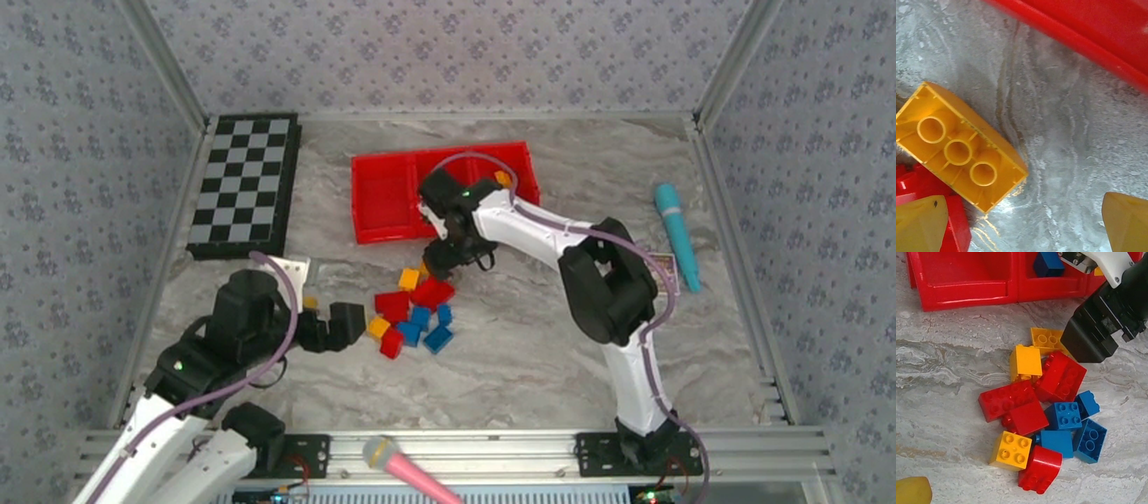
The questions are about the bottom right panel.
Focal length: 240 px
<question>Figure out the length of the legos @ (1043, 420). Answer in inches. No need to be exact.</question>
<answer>2 inches</answer>
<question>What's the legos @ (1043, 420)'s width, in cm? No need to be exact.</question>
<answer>3 centimeters</answer>
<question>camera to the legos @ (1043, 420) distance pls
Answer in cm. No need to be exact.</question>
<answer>28 centimeters</answer>
